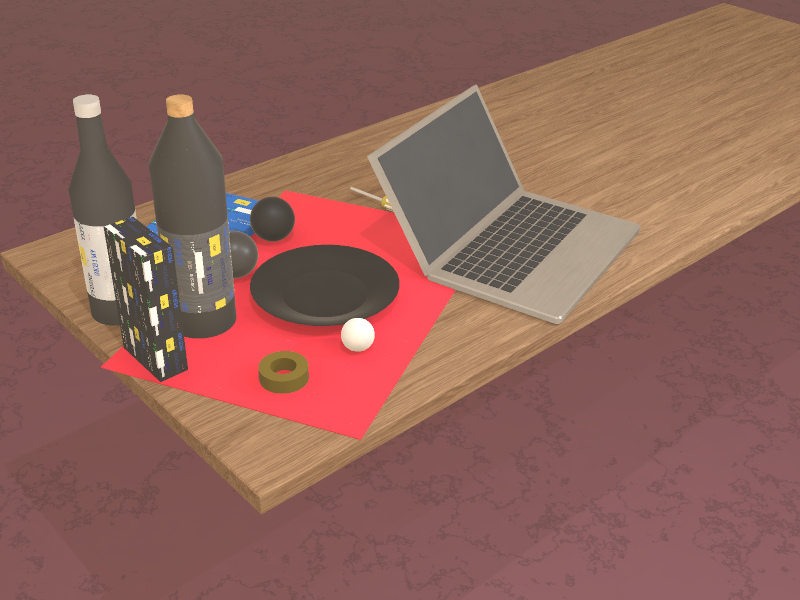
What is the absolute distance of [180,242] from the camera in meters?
1.234

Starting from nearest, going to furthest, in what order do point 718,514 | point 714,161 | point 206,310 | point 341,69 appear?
1. point 206,310
2. point 714,161
3. point 718,514
4. point 341,69

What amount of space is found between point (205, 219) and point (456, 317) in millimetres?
363

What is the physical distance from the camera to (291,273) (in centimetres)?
143.5

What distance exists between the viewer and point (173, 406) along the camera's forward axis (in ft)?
3.946

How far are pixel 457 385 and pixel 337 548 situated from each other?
0.802 metres

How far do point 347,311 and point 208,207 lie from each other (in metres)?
0.251

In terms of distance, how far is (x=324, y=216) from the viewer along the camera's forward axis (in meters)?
1.588

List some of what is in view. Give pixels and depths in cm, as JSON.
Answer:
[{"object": "box", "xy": [147, 297], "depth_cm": 116.9}]

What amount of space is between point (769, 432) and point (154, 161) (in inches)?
62.35

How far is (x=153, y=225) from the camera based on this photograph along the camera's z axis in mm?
1520

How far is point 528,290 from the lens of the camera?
1.401 meters

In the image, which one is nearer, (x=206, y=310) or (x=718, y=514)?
(x=206, y=310)

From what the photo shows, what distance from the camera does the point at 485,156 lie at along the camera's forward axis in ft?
5.195

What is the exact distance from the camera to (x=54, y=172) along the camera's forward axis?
3210 millimetres

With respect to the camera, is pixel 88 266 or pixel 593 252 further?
pixel 593 252

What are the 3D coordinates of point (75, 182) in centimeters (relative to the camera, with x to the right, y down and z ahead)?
(-39.6, -14.3, 123.8)

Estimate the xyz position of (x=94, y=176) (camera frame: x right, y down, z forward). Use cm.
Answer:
(-37.0, -15.0, 122.8)
